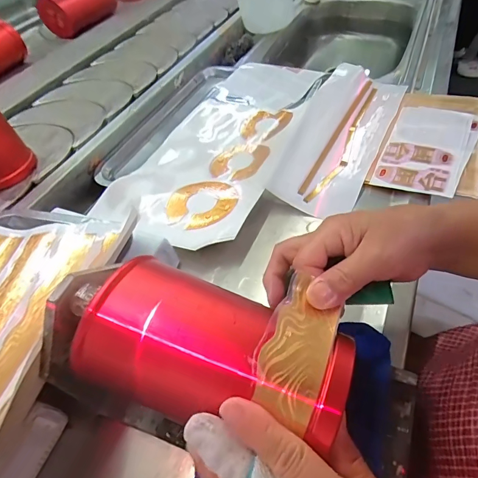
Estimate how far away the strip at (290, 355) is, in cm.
22.4
